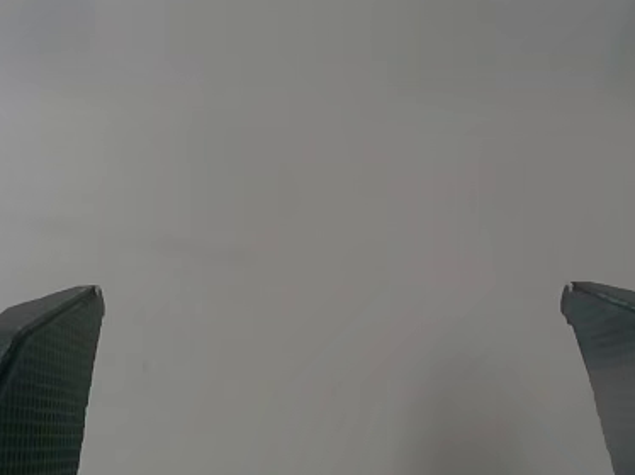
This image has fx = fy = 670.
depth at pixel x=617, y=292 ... 9.6 cm.
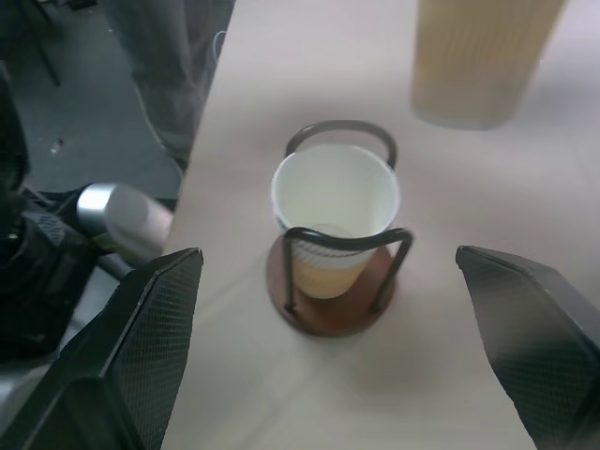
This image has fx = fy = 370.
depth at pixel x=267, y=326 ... 28.9 cm.
